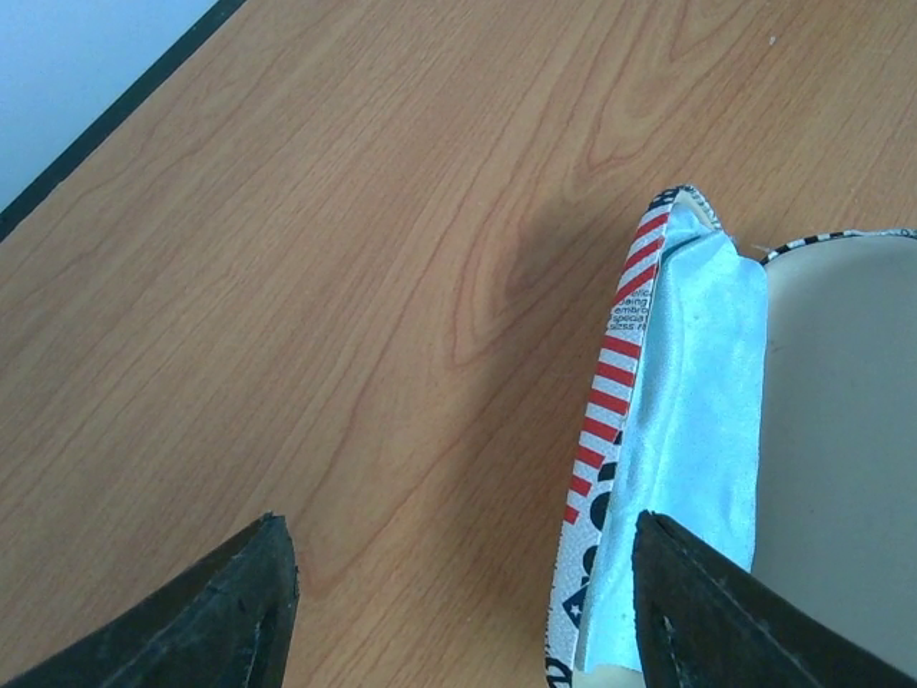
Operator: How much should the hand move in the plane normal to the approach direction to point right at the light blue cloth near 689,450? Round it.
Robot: Right: 7 centimeters, then down: 3 centimeters
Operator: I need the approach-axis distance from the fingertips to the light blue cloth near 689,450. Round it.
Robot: 7 centimeters
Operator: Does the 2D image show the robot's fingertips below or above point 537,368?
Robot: Below
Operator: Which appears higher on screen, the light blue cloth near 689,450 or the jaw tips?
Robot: The light blue cloth near 689,450
